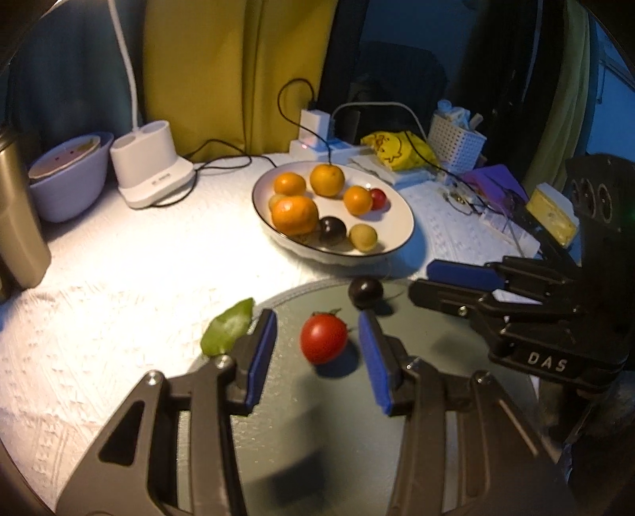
Range to the spot at (x=224, y=282) in centimetres? Just the number. 19.0
From where the camera stands, is the spot at (x=329, y=437) or the spot at (x=349, y=291) closer? spot at (x=329, y=437)
Please report the distance between the lens and the spot at (x=214, y=81). Answer in centimetres. Just the number. 24.4
What distance separates the spot at (x=256, y=262) from the camera in centimetres? Just the number. 21.3
Between the spot at (x=341, y=459) and the spot at (x=491, y=226), which is at greater depth? spot at (x=491, y=226)
How far is the spot at (x=341, y=459) to the spot at (x=256, y=262) in centimetres? Just the number. 17.2
Kindly provide the distance between the spot at (x=214, y=81) and the spot at (x=491, y=226). Answer in centimetres. Just the number. 47.7
